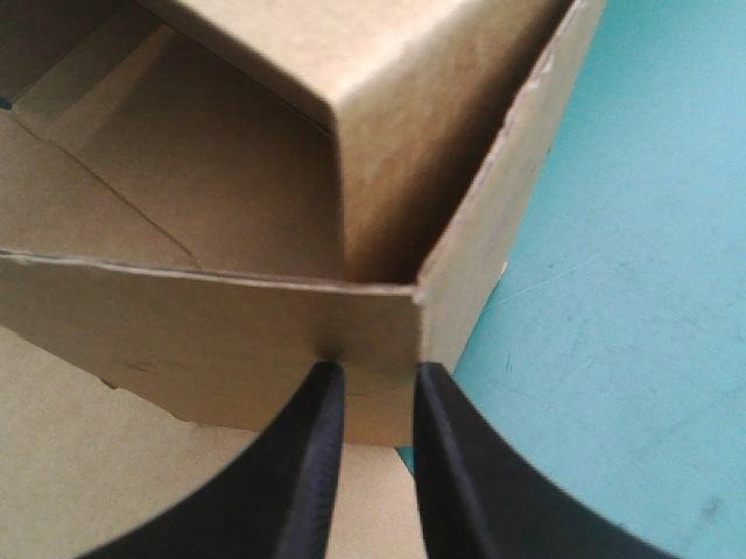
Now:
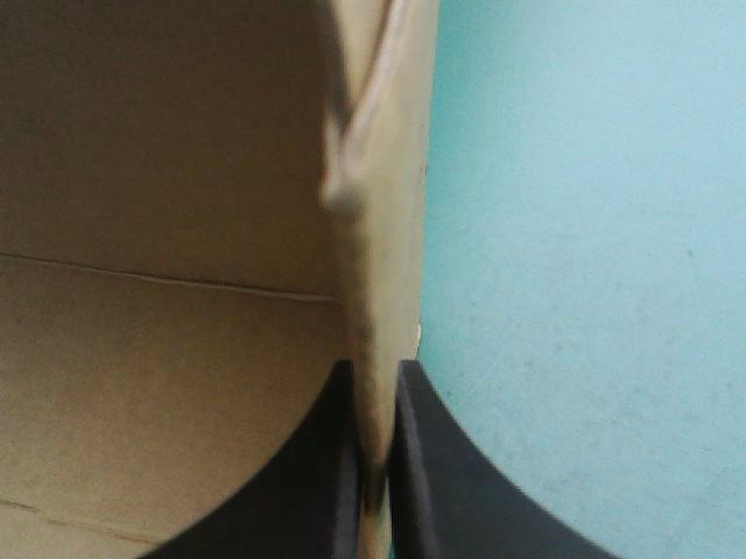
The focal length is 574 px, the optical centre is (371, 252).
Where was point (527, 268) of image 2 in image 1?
[631, 198]
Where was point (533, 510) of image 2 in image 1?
on the gripper
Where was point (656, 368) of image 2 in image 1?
[711, 297]
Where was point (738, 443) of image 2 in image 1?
out of view
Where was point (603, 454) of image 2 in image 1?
[646, 341]
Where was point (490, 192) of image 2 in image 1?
[619, 135]
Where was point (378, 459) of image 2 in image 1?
on the gripper
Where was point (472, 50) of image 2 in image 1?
[640, 21]
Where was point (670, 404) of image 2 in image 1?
[712, 324]
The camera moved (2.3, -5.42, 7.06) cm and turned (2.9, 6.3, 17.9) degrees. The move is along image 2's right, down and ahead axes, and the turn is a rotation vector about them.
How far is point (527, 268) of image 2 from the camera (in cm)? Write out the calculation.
In image 1: (631, 198)
Lens distortion: small
Corrected for the turn = (631, 198) rotated by (-2.9, -6.3, -17.9) degrees = (535, 164)
Shift in y = 164 - 268 = -104 px
Pixels from centre = 164 - 252 = -88 px
Depth = (focal length * move down - pixels from centre * move ahead) / shift = (574 * (-5.42) - (-88) * 7.06) / (-104) = (-3111.08 - (-621.28)) / (-104) = -2489.8 / (-104) = 23.9 cm
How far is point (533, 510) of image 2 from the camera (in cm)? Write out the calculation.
In image 1: it moves with the camera, so can't triangulate
Depth ~ 7.0 cm
